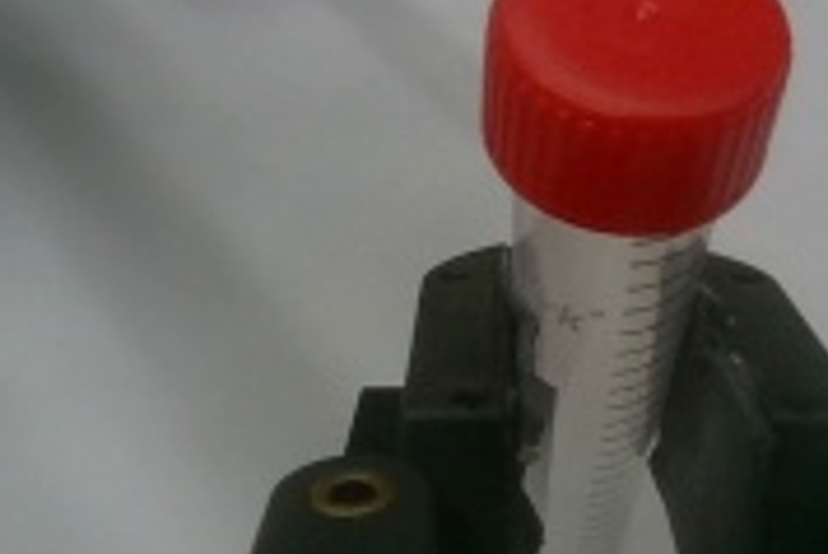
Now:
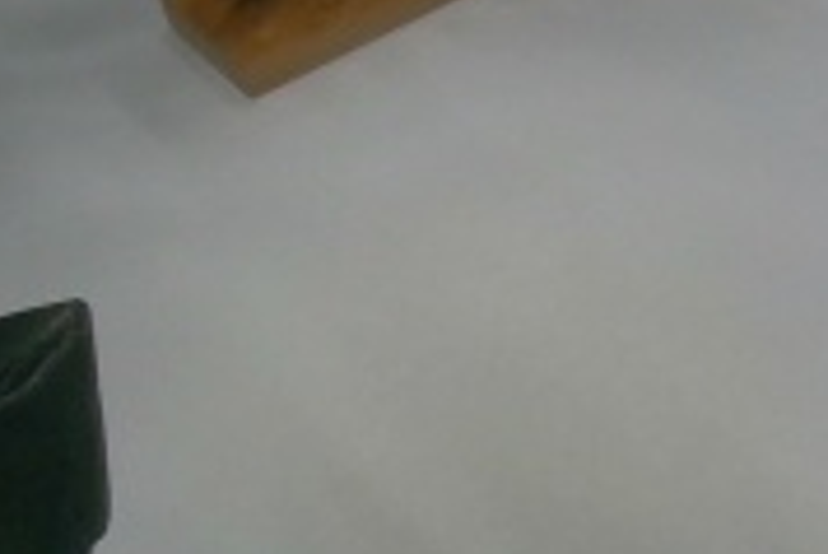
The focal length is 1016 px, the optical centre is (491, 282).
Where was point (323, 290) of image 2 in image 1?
[358, 200]
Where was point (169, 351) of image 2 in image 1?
[183, 250]
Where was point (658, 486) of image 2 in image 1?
hidden
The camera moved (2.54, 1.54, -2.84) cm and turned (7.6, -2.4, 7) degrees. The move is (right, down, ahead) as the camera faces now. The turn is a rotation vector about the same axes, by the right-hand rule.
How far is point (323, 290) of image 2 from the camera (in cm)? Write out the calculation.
Match in image 1: (358, 200)
Lens distortion: small
With the camera's turn undone = (358, 200) rotated by (-7.6, 2.4, -7) degrees = (400, 349)
Shift in x = 400 - 323 = 77 px
Pixels from centre = 400 - 491 = -91 px
Depth = (focal length × move right - pixels from centre × move ahead) / shift = (1016 × 2.54 - (-91) × (-2.84)) / 77 = (2580.64 - 258.44) / 77 = 2322.2 / 77 = 30.2 cm
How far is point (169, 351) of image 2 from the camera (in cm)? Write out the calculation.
Match in image 1: (183, 250)
Lens distortion: small
With the camera's turn undone = (183, 250) rotated by (-7.6, 2.4, -7) degrees = (234, 420)
Shift in y = 420 - 351 = 69 px
Pixels from centre = 420 - 282 = 138 px
Depth = (focal length × move down - pixels from centre × move ahead) / shift = (1016 × 1.54 - 138 × (-2.84)) / 69 = (1564.64 - (-391.92)) / 69 = 1956.56 / 69 = 28.4 cm
